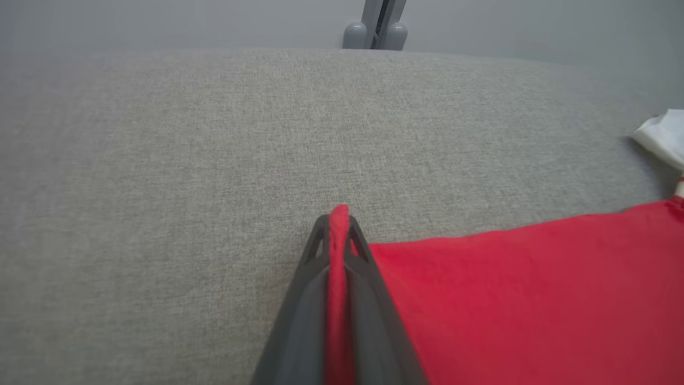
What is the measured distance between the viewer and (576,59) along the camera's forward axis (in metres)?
0.565

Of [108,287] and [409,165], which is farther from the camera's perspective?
[409,165]

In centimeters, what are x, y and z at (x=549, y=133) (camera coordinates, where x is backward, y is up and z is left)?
(-18.6, 5.1, -15.0)

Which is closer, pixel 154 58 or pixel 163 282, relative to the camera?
pixel 163 282

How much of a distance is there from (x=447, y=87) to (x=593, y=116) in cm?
13.3

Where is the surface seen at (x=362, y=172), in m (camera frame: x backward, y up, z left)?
(-0.141, 0.017, -0.011)

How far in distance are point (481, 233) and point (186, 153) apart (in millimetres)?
154

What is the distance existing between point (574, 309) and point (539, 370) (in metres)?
0.036

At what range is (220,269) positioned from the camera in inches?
4.18

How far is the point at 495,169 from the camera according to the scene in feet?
0.516

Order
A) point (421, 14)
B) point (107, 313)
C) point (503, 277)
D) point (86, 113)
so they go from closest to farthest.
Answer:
point (107, 313), point (503, 277), point (86, 113), point (421, 14)

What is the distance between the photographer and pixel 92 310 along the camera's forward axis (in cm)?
9.3

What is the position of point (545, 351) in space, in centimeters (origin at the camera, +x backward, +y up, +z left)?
(-10.4, -6.0, -8.3)

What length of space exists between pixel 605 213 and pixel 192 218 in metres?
0.229

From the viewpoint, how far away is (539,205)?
0.485 ft

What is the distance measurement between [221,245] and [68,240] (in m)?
0.062

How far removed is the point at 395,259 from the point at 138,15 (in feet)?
1.688

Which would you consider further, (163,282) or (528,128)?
(528,128)

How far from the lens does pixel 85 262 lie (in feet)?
0.329

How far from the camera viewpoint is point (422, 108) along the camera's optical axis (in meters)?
0.179

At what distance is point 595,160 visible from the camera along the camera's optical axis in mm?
179

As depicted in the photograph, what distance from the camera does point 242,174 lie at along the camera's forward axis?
130 millimetres

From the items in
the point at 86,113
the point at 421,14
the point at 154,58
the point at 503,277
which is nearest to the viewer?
the point at 503,277
